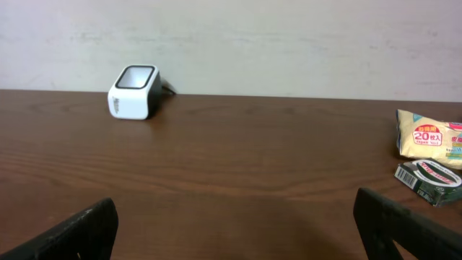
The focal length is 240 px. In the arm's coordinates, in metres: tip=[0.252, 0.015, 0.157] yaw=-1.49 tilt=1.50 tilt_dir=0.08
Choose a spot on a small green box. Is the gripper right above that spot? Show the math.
Small green box: at (434, 180)
Where the gripper would land: below the picture
Error right in the picture ≈ 0.276 m
Error up in the picture ≈ 0.176 m
Picture right, in the arm's axes = (cos(yaw), sin(yaw)) = (cos(-1.49), sin(-1.49)) = (0.081, -0.997)
Picture up, in the arm's axes = (-sin(yaw), cos(yaw)) = (0.997, 0.081)
Move = error right × picture right + error up × picture up = 0.276 × (0.081, -0.997) + 0.176 × (0.997, 0.081) = (0.198, -0.261) m
Target = tip + move = (0.252, 0.015) + (0.198, -0.261) = (0.450, -0.246) m
Length of the move = √(0.198² + (-0.261)²) = 0.328 m
Lined up (within 0.02 m)? 0.328 ≥ 0.02, so no
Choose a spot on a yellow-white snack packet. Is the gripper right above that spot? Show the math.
Yellow-white snack packet: at (429, 136)
Where the gripper would land: below the picture
Error right in the picture ≈ 0.317 m
Error up in the picture ≈ 0.253 m
Picture right, in the arm's axes = (cos(yaw), sin(yaw)) = (cos(-1.49), sin(-1.49)) = (0.081, -0.997)
Picture up, in the arm's axes = (-sin(yaw), cos(yaw)) = (0.997, 0.081)
Move = error right × picture right + error up × picture up = 0.317 × (0.081, -0.997) + 0.253 × (0.997, 0.081) = (0.278, -0.296) m
Target = tip + move = (0.252, 0.015) + (0.278, -0.296) = (0.530, -0.281) m
Length of the move = √(0.278² + (-0.296)²) = 0.406 m
Lined up (within 0.02 m)? 0.406 ≥ 0.02, so no
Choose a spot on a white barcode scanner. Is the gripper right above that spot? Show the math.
White barcode scanner: at (135, 91)
Where the gripper would land: below the picture
Error right in the picture ≈ -0.196 m
Error up in the picture ≈ 0.394 m
Picture right, in the arm's axes = (cos(yaw), sin(yaw)) = (cos(-1.49), sin(-1.49)) = (0.081, -0.997)
Picture up, in the arm's axes = (-sin(yaw), cos(yaw)) = (0.997, 0.081)
Move = error right × picture right + error up × picture up = -0.196 × (0.081, -0.997) + 0.394 × (0.997, 0.081) = (0.377, 0.227) m
Target = tip + move = (0.252, 0.015) + (0.377, 0.227) = (0.629, 0.242) m
Length of the move = √(0.377² + 0.227²) = 0.440 m
Lined up (within 0.02 m)? 0.440 ≥ 0.02, so no
